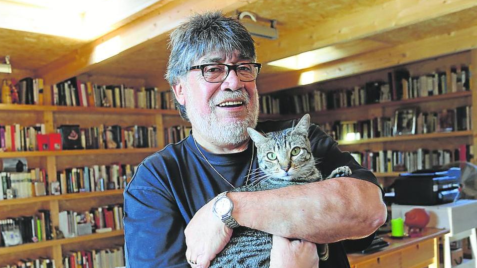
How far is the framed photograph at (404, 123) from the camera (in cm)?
532.0
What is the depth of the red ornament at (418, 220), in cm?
326.4
